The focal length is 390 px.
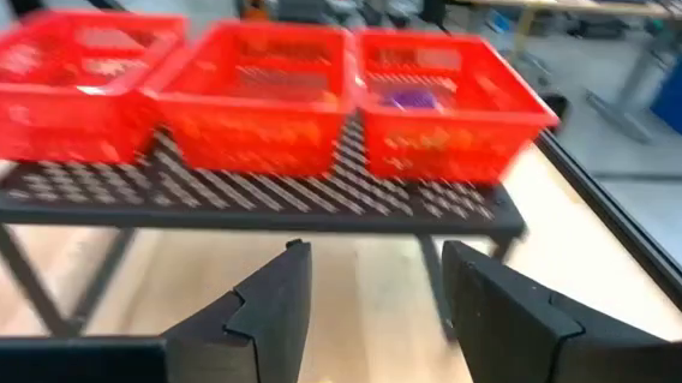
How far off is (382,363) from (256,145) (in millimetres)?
193

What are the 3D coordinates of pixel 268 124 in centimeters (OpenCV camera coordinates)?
(-4.1, -3.8, 21.6)

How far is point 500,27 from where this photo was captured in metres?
3.404

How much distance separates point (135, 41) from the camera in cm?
32.4

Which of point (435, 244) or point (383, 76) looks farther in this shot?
point (435, 244)

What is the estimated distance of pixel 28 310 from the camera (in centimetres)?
31.0

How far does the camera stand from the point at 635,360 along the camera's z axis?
0.147 feet

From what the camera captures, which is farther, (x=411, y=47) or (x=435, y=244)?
(x=435, y=244)

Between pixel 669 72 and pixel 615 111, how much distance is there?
20.64 inches

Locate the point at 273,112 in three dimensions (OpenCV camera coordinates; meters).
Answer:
(-0.037, -0.043, 0.209)

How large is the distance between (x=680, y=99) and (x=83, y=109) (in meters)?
3.514

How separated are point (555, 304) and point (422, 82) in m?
0.307

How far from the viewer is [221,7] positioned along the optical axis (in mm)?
2975

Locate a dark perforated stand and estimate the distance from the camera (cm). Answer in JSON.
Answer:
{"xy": [265, 195], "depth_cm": 23.5}

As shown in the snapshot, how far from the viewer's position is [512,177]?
516mm

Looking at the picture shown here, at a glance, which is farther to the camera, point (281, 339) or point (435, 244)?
point (435, 244)

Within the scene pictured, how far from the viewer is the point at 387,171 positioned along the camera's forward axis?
251 millimetres

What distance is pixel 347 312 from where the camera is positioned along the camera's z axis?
332mm
